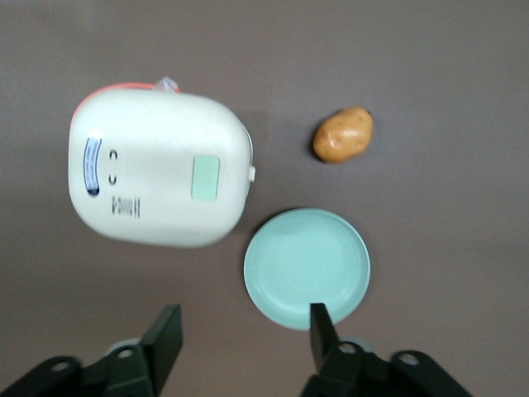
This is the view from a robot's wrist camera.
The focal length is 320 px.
Suppose a light puff of air blows the potato slightly toward the camera's right. Do the potato and the pale green button located at x=204, y=185 end up further apart or closer together?
further apart
To slide the potato toward the pale green button located at x=204, y=185, which way should I push it, right or left, from the camera's view?
left
